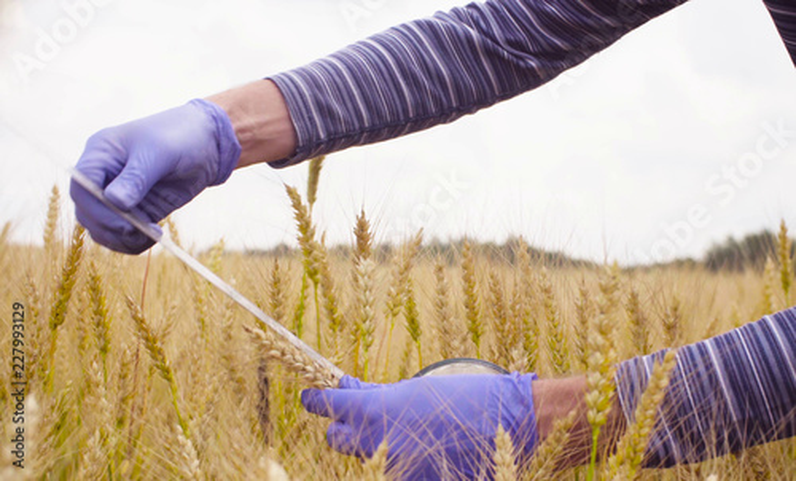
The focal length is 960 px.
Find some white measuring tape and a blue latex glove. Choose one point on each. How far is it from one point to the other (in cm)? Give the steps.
White measuring tape: pixel (202, 273), depth ~ 63.7 cm
Blue latex glove: pixel (153, 169), depth ~ 73.5 cm
Difference across the image ~ 9.5 cm
Depth difference = 73.5 - 63.7 = 9.8 cm
Distance = sqrt(difference across the image**2 + depth difference**2) = sqrt(9.5**2 + 9.8**2) = 13.6 cm
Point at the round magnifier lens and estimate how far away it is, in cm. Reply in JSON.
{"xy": [460, 367], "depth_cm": 74.2}
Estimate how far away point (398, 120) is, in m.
0.829
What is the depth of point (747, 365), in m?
0.682
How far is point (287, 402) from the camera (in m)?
0.764
